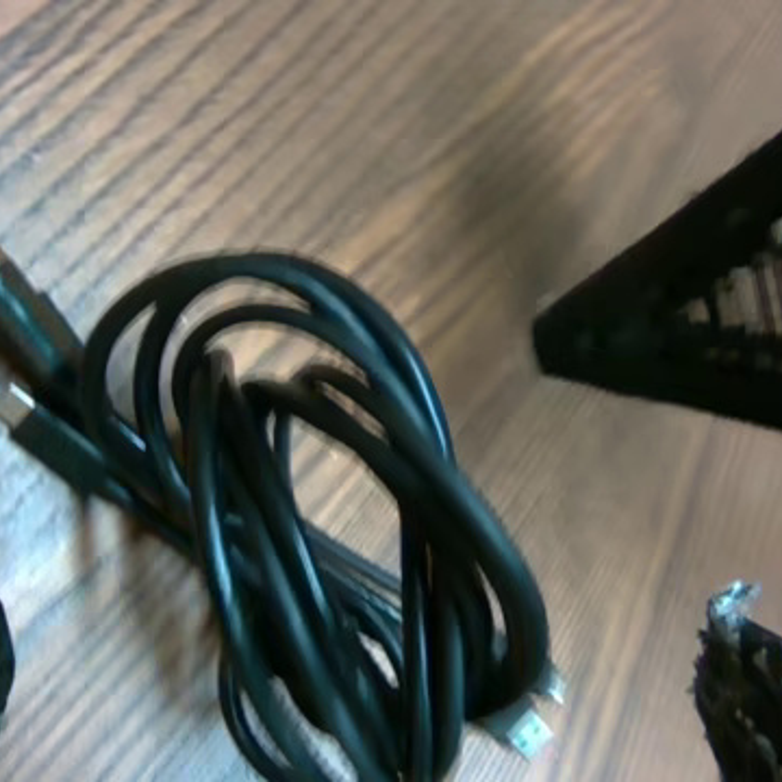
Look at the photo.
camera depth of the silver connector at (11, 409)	6in.
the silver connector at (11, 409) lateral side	Left.
